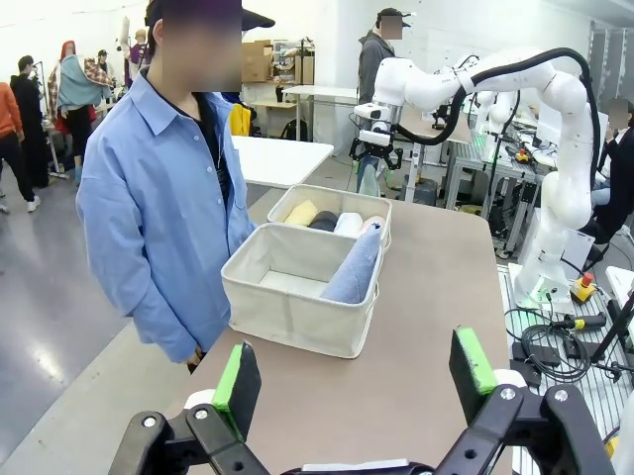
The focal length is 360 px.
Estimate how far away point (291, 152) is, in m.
1.729
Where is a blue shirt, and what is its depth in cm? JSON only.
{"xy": [163, 235], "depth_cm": 66.6}
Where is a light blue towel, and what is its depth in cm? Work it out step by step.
Pixel: (349, 284)
Endpoints: (345, 258), (371, 275)
Span in pixels = √((371 − 345)² + (275 − 258)²) = 31 px
Real span ≈ 6.1 cm
Distance = focal length × real span ÷ span in pixels = 360 × 6.1 ÷ 31 = 70.8 cm
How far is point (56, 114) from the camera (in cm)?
280.8
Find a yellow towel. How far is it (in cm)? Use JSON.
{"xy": [302, 215], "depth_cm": 97.5}
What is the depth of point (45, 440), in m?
1.131
